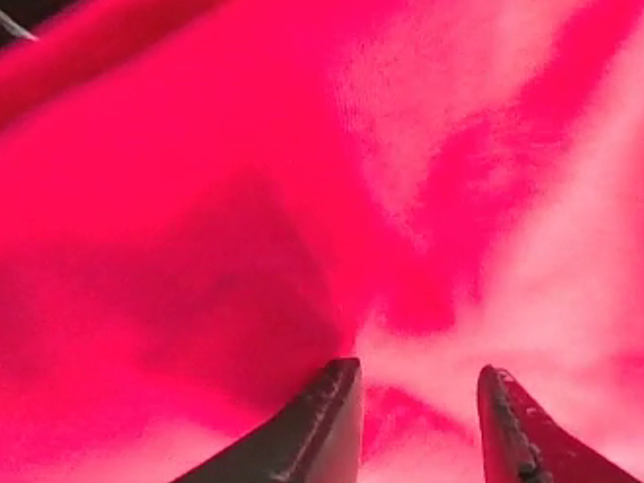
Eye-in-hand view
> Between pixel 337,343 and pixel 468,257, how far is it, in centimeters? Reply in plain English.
Pixel 337,343 lies at a distance from pixel 468,257 of about 3.0 cm.
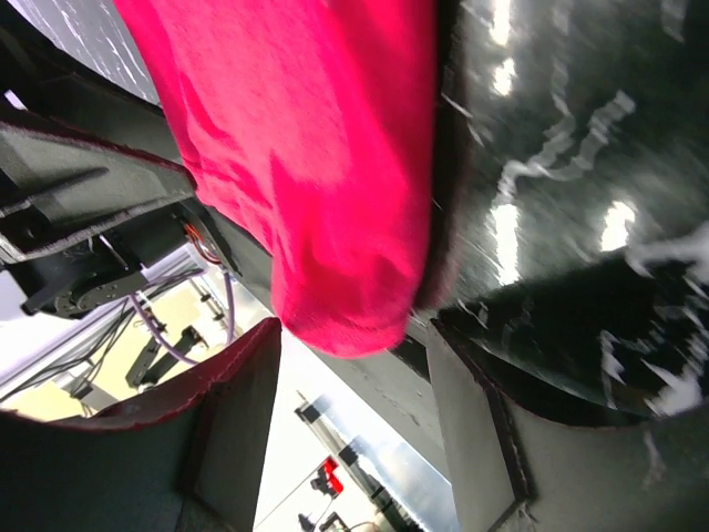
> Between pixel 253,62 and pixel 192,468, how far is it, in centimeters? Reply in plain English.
Pixel 253,62 lies at a distance from pixel 192,468 of about 9.8 cm.
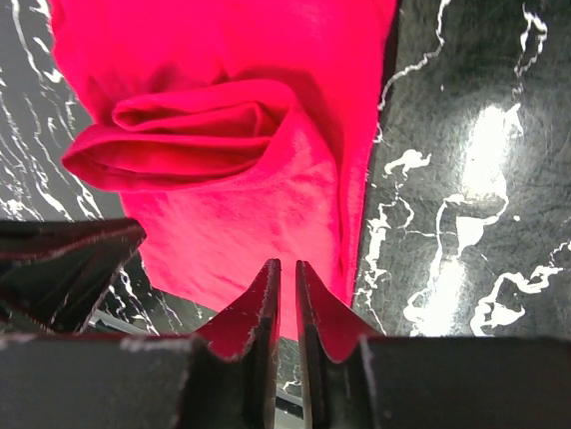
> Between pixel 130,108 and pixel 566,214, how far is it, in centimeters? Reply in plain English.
Pixel 130,108 lies at a distance from pixel 566,214 of about 21.6 cm.
